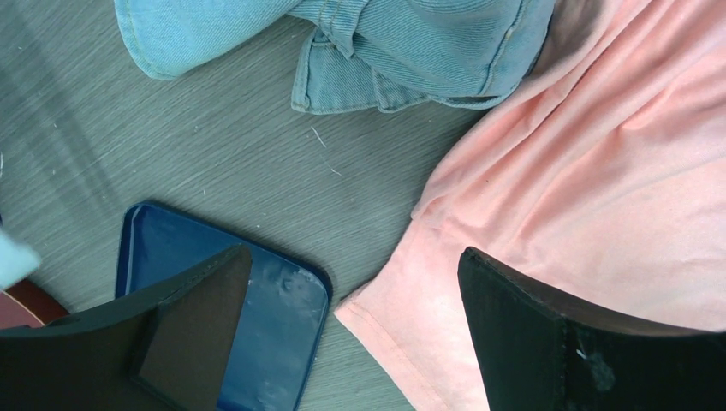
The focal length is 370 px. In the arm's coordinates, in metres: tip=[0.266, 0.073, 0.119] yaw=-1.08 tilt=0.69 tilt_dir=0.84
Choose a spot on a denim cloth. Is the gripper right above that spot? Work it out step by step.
Denim cloth: pixel (396, 53)
Going straight down, the gripper lands at: (397, 200)
Offset right in the image ≈ 0.009 m
Offset up in the image ≈ 0.081 m
Image right, in the arm's axes = (cos(yaw), sin(yaw)) = (cos(-1.08), sin(-1.08)) = (0.471, -0.882)
Image up, in the arm's axes = (-sin(yaw), cos(yaw)) = (0.882, 0.471)
Move = offset right × image right + offset up × image up = 0.009 × (0.471, -0.882) + 0.081 × (0.882, 0.471) = (0.076, 0.030) m
Goal = tip + move = (0.266, 0.073) + (0.076, 0.030) = (0.342, 0.103) m
Length of the move = √(0.076² + 0.030²) = 0.082 m
Lined up (within 0.02 m)? 0.082 ≥ 0.02, so no
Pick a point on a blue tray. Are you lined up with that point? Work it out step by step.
Blue tray: pixel (169, 241)
Going straight down, the gripper lands at: (397, 200)
Offset right in the image ≈ -0.190 m
Offset up in the image ≈ -0.046 m
Image right, in the arm's axes = (cos(yaw), sin(yaw)) = (cos(-1.08), sin(-1.08)) = (0.471, -0.882)
Image up, in the arm's axes = (-sin(yaw), cos(yaw)) = (0.882, 0.471)
Move = offset right × image right + offset up × image up = -0.190 × (0.471, -0.882) + (-0.046) × (0.882, 0.471) = (-0.130, 0.146) m
Goal = tip + move = (0.266, 0.073) + (-0.130, 0.146) = (0.136, 0.219) m
Length of the move = √((-0.130)² + 0.146²) = 0.195 m
Lined up (within 0.02 m)? 0.195 ≥ 0.02, so no
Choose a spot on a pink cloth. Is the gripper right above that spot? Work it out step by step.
Pink cloth: pixel (578, 186)
Going straight down, the gripper lands at: (397, 200)
Offset right in the image ≈ 0.106 m
Offset up in the image ≈ 0.016 m
Image right, in the arm's axes = (cos(yaw), sin(yaw)) = (cos(-1.08), sin(-1.08)) = (0.471, -0.882)
Image up, in the arm's axes = (-sin(yaw), cos(yaw)) = (0.882, 0.471)
Move = offset right × image right + offset up × image up = 0.106 × (0.471, -0.882) + 0.016 × (0.882, 0.471) = (0.064, -0.086) m
Goal = tip + move = (0.266, 0.073) + (0.064, -0.086) = (0.330, -0.013) m
Length of the move = √(0.064² + (-0.086)²) = 0.107 m
Lined up (within 0.02 m)? 0.107 ≥ 0.02, so no
